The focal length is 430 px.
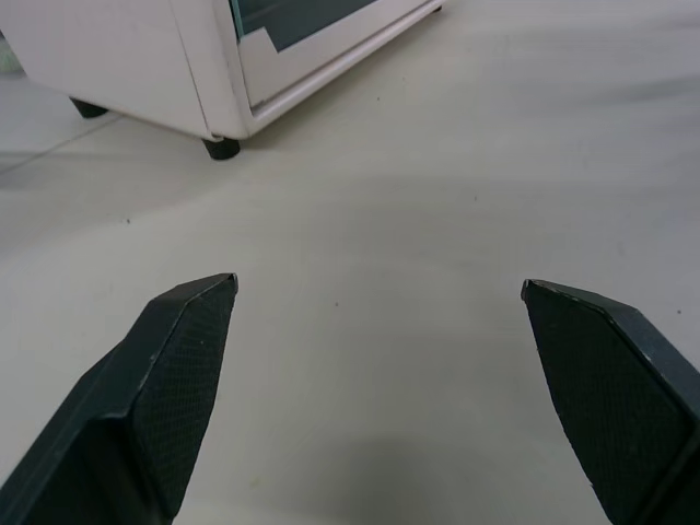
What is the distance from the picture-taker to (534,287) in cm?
9.8

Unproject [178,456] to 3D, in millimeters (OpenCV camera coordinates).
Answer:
(-27, 30, 68)

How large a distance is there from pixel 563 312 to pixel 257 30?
0.210m

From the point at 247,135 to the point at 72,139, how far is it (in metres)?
0.162

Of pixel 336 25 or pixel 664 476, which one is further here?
pixel 336 25

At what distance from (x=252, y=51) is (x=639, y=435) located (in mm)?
231

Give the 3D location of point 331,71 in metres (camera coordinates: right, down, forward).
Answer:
(-0.012, -0.127, 0.282)

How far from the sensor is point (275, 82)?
24.3 centimetres

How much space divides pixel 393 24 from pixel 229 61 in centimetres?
18.4

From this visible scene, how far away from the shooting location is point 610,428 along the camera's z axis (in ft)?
0.227

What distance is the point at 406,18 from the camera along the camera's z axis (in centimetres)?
35.3

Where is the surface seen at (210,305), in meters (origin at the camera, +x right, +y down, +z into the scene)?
(-0.027, 0.008, 0.084)

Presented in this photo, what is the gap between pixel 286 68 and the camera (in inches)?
9.77

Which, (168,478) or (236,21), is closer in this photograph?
(168,478)

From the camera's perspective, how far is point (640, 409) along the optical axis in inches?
2.51

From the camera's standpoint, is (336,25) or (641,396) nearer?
(641,396)

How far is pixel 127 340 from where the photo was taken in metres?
0.066

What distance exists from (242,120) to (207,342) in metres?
0.178

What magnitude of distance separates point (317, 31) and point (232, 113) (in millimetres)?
83

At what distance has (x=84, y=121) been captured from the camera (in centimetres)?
32.6

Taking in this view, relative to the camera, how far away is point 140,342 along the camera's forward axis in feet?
0.213
